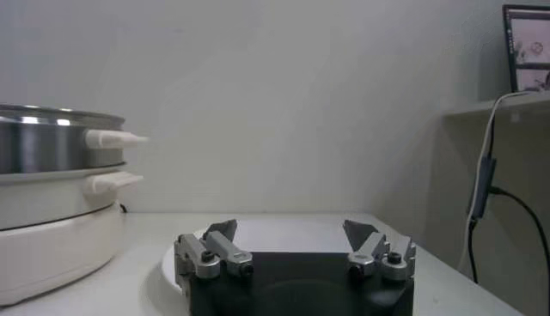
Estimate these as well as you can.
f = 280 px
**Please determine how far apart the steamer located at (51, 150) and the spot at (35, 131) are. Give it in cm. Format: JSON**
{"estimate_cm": 2.5}

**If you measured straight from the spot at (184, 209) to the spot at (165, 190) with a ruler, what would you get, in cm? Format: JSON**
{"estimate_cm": 7.0}

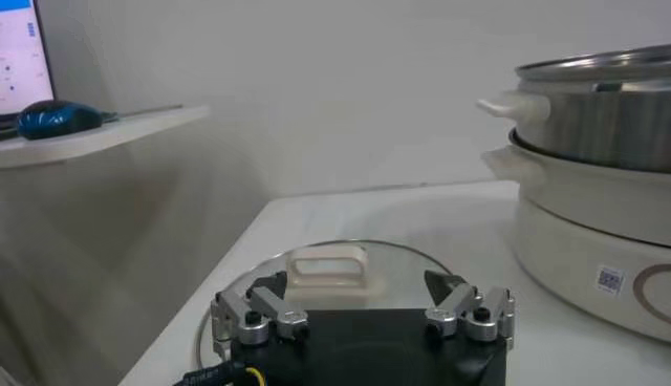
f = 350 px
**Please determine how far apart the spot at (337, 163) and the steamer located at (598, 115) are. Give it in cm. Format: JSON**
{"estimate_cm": 48.4}

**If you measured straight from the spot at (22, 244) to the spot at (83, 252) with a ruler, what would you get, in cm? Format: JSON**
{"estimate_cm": 15.9}

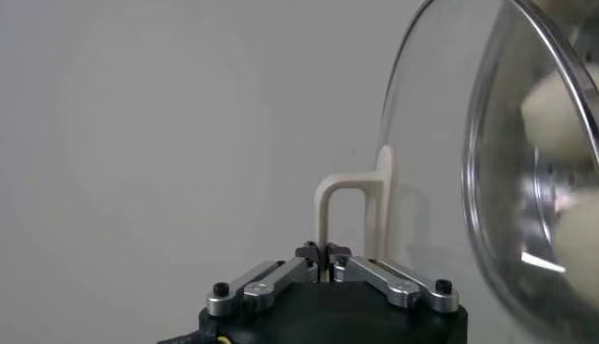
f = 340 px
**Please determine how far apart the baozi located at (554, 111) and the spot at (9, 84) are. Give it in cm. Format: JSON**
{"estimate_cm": 76.4}

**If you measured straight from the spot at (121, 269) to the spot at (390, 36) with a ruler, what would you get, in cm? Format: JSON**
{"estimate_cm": 60.8}

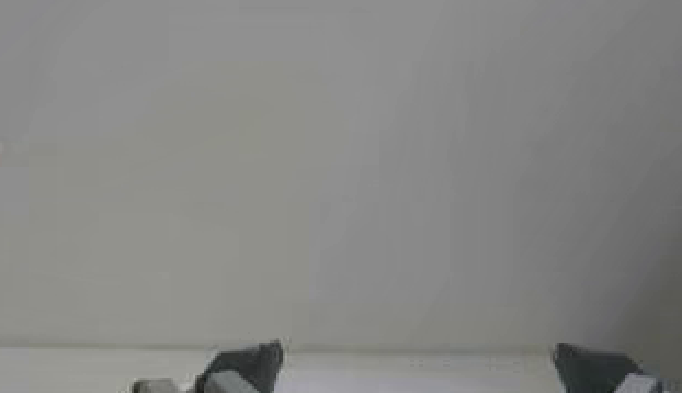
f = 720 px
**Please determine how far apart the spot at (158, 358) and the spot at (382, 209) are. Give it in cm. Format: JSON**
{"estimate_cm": 25.2}

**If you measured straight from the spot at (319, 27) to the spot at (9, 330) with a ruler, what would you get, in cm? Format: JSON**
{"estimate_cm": 41.3}

